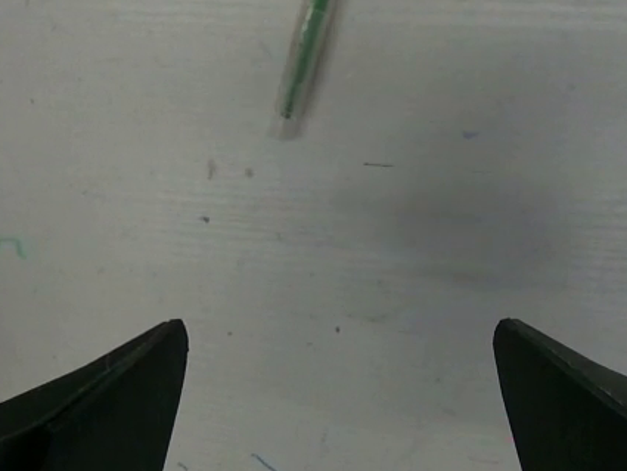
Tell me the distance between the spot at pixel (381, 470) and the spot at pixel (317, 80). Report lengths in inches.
6.2
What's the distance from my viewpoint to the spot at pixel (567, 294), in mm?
195
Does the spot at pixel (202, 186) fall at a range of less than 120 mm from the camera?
No
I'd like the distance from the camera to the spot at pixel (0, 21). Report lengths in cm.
22.8
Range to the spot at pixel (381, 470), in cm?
24.0
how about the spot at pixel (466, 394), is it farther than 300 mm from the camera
No
